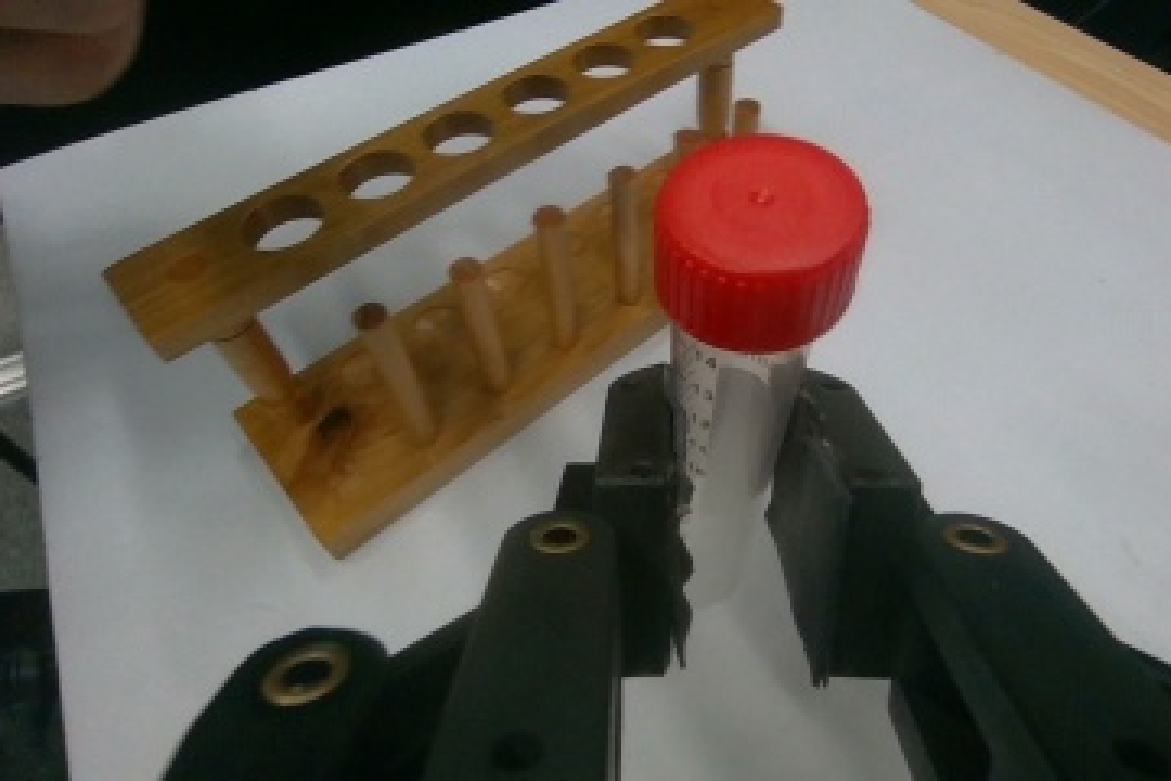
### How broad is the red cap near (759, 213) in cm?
1.9

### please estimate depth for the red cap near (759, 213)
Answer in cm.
6.3

